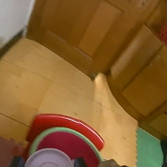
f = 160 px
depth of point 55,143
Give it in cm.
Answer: about 48.7 cm
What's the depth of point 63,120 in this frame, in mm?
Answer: about 487 mm
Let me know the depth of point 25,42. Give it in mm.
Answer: about 1491 mm
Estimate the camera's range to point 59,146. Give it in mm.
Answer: about 509 mm
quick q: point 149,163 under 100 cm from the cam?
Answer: no
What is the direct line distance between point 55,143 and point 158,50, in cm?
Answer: about 103.2 cm
